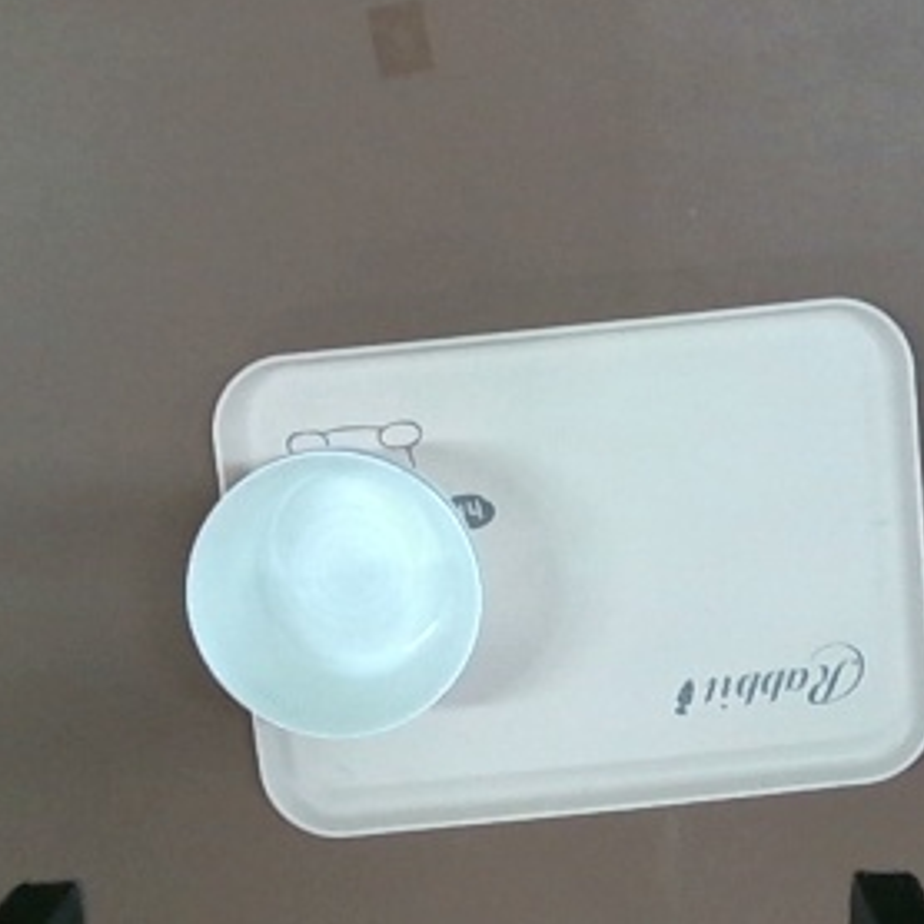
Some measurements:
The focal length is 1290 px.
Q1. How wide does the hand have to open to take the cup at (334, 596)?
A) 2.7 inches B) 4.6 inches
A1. B

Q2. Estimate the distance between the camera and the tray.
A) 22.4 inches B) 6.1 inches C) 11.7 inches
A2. A

